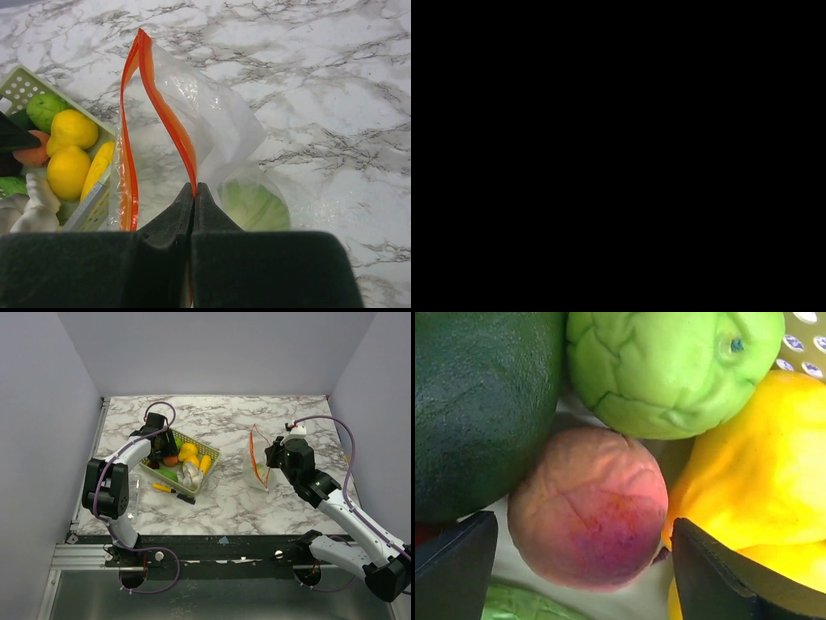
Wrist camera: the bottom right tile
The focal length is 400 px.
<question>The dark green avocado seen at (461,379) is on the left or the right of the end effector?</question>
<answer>left</answer>
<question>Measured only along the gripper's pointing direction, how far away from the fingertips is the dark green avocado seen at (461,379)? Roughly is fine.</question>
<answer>around 1 cm</answer>
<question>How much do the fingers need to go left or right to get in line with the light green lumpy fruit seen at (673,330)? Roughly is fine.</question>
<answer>3 cm right</answer>
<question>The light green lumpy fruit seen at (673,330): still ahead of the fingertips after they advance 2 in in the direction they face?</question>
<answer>no</answer>
